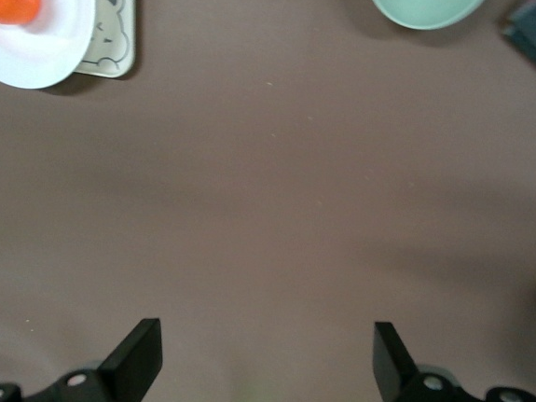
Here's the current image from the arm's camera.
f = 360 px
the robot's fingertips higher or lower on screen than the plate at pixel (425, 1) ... lower
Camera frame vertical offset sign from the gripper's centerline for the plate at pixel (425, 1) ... up
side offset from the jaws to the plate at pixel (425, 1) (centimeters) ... 15.3 to the right
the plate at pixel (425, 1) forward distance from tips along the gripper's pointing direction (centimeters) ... 24.6
